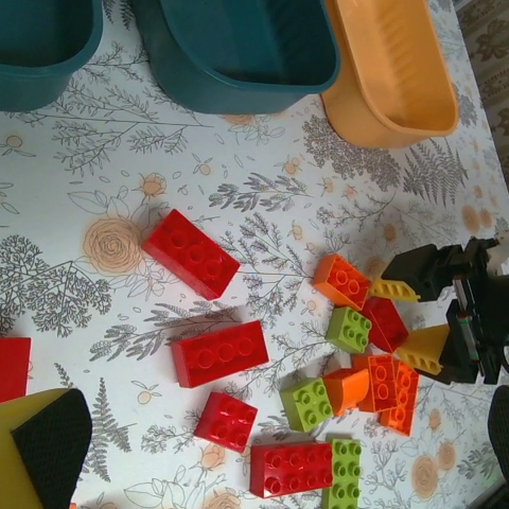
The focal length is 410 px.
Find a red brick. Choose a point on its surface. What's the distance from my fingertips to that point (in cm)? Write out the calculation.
Where the fingertips would meet: pixel (288, 406), depth ~ 9.4 cm
Red brick: pixel (388, 323), depth ~ 38.6 cm
Forward = object depth - fingertip depth = 38.6 - 9.4 = 29.2 cm
Right of the fingertips ~ 9.9 cm
Down from the fingertips ~ 3.0 cm
Total distance = sqrt(forward**2 + right**2 + down**2) = sqrt(29.2**2 + 9.9**2 + 3.0**2) = 31.0 cm
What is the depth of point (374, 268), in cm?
42.6
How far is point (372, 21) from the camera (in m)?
0.519
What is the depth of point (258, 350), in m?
0.302
